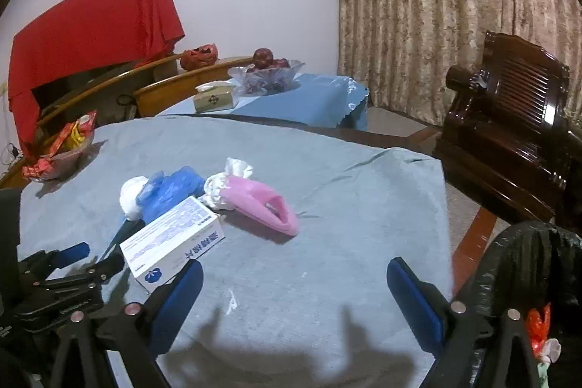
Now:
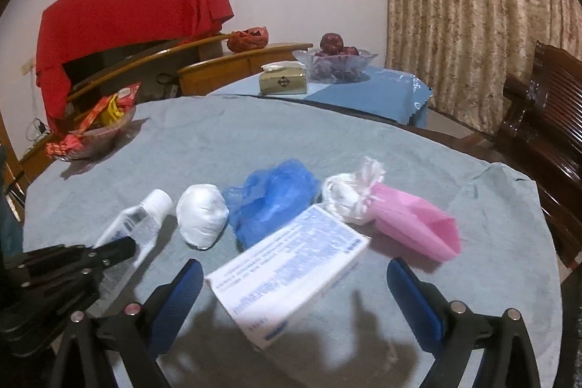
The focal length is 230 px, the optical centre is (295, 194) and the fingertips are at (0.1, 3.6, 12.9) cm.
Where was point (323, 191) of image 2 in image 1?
[204, 187]
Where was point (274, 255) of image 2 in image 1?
[157, 229]
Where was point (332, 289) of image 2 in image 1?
[195, 251]
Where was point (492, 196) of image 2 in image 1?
[378, 178]
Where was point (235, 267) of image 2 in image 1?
[135, 237]
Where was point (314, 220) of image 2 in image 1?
[187, 206]
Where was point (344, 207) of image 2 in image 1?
[214, 197]
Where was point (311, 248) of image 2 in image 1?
[179, 223]
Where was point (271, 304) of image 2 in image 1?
[149, 256]
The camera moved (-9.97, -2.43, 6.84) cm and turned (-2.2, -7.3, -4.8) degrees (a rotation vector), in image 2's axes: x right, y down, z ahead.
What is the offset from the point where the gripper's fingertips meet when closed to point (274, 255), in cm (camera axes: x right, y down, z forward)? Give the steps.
Match in image 1: (157, 229)
Lens distortion: too large to triangulate
Depth ≈ 14.7 cm
Right of the camera = (x − centre x) × depth / focal length = (274 − 295) × 14.7 / 230 = -1.3 cm
Down from the camera = (y − centre y) × depth / focal length = (255 − 194) × 14.7 / 230 = 3.9 cm
From the fingertips = (right, down, depth) − fingertips = (-1.3, 3.9, 14.7) − (0.1, 3.6, 12.9) = (-1.4, 0.3, 1.8) cm
If I closed now, would that point be between the fingertips? no
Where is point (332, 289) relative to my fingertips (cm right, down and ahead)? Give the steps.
Match in image 1: (195, 251)
Lens distortion: too large to triangulate
Depth ≈ 15.8 cm
Right of the camera ≈ 2.8 cm
Down from the camera ≈ 7.0 cm
From the fingertips = (right, down, depth) − fingertips = (2.8, 7.0, 15.8) − (0.1, 3.6, 12.9) = (2.7, 3.4, 2.9) cm
If I closed now, would that point be between the fingertips? no
